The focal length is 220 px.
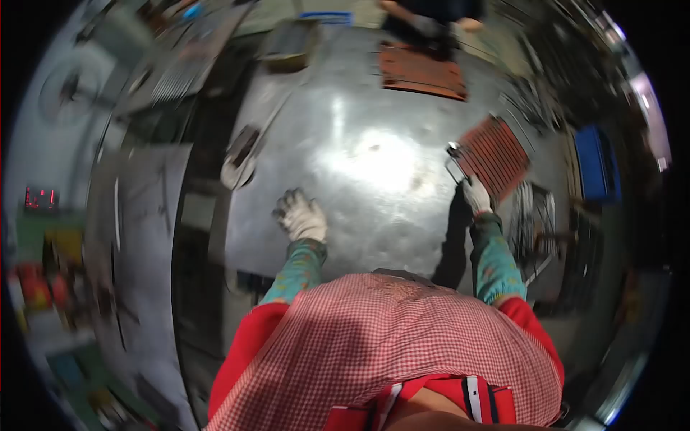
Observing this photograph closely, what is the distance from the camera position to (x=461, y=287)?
1.871ft

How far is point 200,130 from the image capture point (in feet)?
4.835

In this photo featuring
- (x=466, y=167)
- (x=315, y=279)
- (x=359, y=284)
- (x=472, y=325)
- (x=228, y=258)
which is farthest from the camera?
(x=228, y=258)

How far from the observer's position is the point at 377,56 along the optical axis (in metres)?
0.612

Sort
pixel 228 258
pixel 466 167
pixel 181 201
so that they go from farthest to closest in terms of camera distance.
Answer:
1. pixel 228 258
2. pixel 466 167
3. pixel 181 201

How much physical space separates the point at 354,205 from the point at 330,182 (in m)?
0.090

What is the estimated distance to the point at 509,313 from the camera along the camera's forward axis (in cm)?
22.2

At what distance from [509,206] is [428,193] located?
308mm

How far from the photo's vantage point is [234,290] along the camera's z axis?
4.229ft

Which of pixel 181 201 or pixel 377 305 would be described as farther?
pixel 181 201

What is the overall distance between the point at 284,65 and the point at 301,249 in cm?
66.5

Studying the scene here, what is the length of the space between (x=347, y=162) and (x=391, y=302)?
438 mm

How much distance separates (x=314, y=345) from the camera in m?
0.185

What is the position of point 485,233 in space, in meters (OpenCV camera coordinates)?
(0.313, 0.031, 0.400)

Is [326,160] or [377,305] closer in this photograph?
[377,305]

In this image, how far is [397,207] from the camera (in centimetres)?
59.3

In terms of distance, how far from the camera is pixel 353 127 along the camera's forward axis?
0.607m

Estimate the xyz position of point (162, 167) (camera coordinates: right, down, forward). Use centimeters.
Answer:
(-53.0, -15.4, 49.0)

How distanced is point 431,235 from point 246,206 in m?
0.535

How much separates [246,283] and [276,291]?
110.4cm

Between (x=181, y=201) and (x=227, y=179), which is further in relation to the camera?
(x=227, y=179)

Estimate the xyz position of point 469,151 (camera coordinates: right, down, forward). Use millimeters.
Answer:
(398, -206, 574)

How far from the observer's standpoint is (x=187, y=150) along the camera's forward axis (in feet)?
1.601
